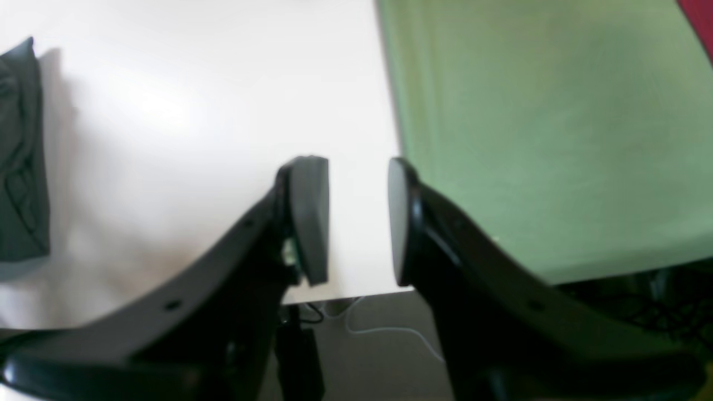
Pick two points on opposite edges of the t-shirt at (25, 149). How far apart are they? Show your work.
Physical size ≈ 20.7 cm
Endpoints: (25, 40), (25, 273)
Size in the image = 273 − 40 = 233 px
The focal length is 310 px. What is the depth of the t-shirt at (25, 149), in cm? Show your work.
Distance from the camera = focal length × physical size ÷ size in the image = 310 × 20.7 ÷ 233 = 27.5 cm
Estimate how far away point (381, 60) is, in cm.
21.8
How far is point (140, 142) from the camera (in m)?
0.24
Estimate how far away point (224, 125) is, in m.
0.23
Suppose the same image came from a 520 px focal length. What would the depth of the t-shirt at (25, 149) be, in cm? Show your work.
Distance from the camera = focal length × physical size ÷ size in the image = 520 × 20.7 ÷ 233 = 46.2 cm
